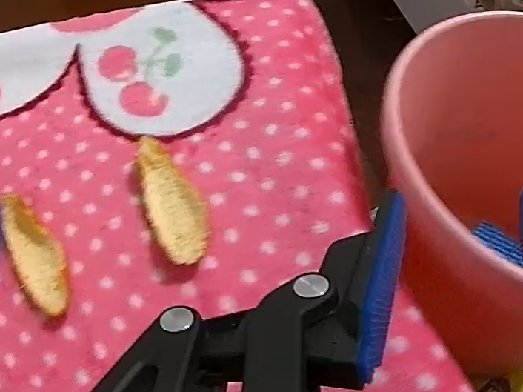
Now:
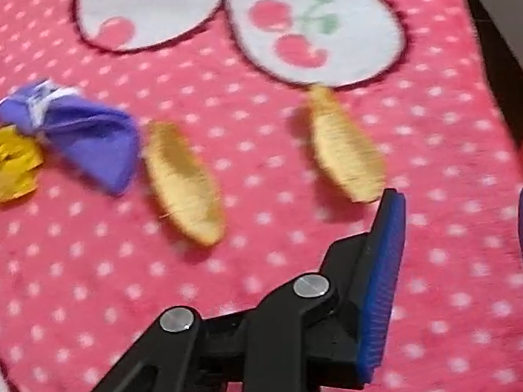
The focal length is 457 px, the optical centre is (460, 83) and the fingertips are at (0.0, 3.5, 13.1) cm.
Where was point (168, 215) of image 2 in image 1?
[25, 286]
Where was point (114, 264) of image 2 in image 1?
out of view
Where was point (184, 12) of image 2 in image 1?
[42, 70]
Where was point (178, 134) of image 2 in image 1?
[26, 205]
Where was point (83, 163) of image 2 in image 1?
out of view
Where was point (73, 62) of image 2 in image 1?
out of view
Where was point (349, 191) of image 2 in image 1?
[172, 253]
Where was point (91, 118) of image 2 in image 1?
out of view
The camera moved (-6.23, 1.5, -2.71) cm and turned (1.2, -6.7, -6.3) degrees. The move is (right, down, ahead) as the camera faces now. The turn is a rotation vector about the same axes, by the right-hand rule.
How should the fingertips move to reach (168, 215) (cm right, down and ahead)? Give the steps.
In image 1: (25, 286)
Lens distortion: too large to triangulate
Depth by eye ≈ 16.6 cm
Right of the camera ≈ -13.0 cm
Down from the camera ≈ 5.8 cm
From the fingertips = (right, down, depth) - fingertips = (-13.0, 5.8, 16.6) - (0.0, 3.5, 13.1) = (-13.0, 2.3, 3.5) cm
Would the fingertips close on that exact spot? no
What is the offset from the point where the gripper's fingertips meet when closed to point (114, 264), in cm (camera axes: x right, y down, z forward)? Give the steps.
In image 1: out of view, so can't triangulate
Depth by eye ≈ 14.6 cm
Right of the camera ≈ -15.3 cm
Down from the camera ≈ 8.0 cm
From the fingertips = (right, down, depth) - fingertips = (-15.3, 8.0, 14.6) - (0.0, 3.5, 13.1) = (-15.3, 4.5, 1.5) cm
Would the fingertips close on that exact spot? no
